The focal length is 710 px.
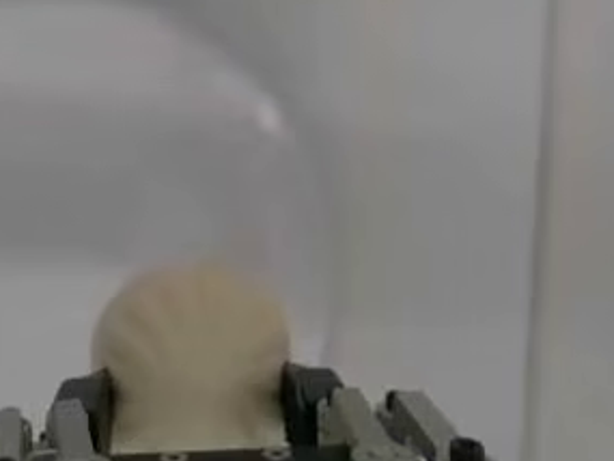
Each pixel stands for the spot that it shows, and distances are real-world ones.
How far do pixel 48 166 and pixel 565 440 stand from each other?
1.323 feet

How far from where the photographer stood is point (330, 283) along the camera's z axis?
0.468m

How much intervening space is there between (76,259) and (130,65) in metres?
0.119

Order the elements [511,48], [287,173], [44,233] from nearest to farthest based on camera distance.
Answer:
1. [44,233]
2. [287,173]
3. [511,48]

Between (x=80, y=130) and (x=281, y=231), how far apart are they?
0.455 feet

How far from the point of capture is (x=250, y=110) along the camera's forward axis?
43.9 cm

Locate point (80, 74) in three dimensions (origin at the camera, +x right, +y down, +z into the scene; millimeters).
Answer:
(-131, -91, 396)

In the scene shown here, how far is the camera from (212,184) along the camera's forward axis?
43.3 centimetres

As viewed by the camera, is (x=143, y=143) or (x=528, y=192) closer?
(x=143, y=143)

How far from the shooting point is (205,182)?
43.1 centimetres

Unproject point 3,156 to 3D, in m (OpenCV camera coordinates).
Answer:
(-0.173, -0.043, 0.382)

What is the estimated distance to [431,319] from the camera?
1.656ft

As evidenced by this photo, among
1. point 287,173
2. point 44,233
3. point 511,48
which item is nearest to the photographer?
point 44,233

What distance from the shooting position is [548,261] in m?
0.541

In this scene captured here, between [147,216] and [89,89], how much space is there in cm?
8.3

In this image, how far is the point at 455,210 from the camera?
0.514 m

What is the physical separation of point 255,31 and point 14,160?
0.173 m

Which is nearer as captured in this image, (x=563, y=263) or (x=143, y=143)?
(x=143, y=143)

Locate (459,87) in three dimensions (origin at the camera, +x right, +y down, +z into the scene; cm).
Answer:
(10.1, -9.8, 51.5)

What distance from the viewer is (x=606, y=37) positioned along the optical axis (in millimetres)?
565

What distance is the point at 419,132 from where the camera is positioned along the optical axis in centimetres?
50.2

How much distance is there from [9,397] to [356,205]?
0.818 ft
